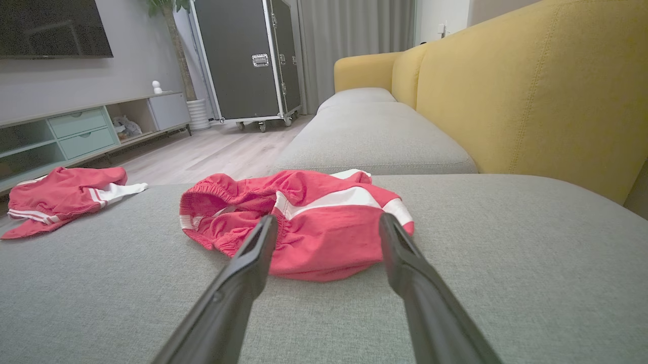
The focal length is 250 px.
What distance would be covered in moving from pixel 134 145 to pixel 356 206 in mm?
3321

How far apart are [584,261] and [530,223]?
68 mm

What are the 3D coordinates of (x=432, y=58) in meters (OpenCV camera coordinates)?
(0.515, -0.682, 1.168)

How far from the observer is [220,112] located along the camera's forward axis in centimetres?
269.6

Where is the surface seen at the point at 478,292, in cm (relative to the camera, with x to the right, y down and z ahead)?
(13.1, 7.7, 20.9)

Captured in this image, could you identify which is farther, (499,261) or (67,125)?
(67,125)

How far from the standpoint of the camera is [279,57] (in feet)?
8.236

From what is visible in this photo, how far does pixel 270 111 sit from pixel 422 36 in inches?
71.30

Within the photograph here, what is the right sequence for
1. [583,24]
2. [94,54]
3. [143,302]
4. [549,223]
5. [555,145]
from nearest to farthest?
[143,302] < [549,223] < [583,24] < [555,145] < [94,54]

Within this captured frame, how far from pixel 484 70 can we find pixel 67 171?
994 mm

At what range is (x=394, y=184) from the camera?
0.414 metres

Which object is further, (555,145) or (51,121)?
(51,121)

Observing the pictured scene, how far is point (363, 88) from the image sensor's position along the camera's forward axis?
8.102 feet

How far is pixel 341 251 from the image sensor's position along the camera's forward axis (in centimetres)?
21.6

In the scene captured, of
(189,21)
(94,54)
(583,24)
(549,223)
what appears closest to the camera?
(549,223)

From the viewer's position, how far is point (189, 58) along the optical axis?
125.23 inches

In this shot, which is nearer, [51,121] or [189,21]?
[51,121]

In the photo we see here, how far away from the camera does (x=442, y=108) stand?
98.4cm

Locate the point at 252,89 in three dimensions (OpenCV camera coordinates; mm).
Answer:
(-737, -1163, 2548)

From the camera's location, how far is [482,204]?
0.333 meters

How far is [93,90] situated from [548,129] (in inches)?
123.02

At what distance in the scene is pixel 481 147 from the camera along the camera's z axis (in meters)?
0.643

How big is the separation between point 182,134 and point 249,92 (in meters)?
1.123
